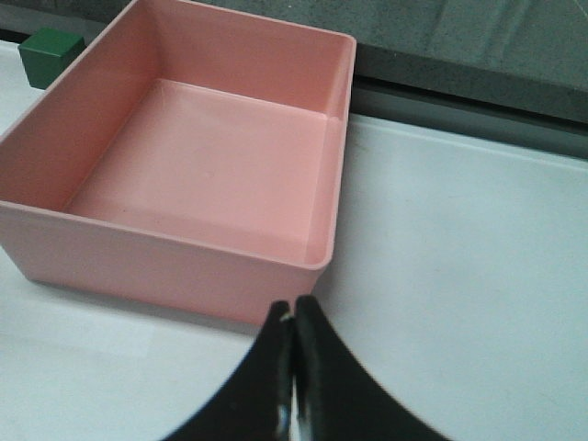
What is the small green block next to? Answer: An empty pink bin
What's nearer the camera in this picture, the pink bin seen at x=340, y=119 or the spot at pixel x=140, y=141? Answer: the pink bin seen at x=340, y=119
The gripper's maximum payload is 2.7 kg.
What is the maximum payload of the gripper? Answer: 2.7 kg
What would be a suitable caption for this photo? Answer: A dark gripper points toward an empty pink bin on a white surface, with a green block beside the bin.
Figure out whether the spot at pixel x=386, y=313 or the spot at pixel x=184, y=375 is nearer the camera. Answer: the spot at pixel x=184, y=375
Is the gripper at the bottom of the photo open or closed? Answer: The gripper is closed, with its dark fingers together.
